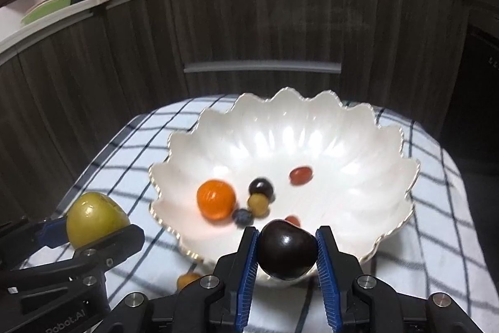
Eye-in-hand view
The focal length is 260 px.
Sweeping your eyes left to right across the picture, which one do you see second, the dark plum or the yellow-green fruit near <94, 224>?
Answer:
the dark plum
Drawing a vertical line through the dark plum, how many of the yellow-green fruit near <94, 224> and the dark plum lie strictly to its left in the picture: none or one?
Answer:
one
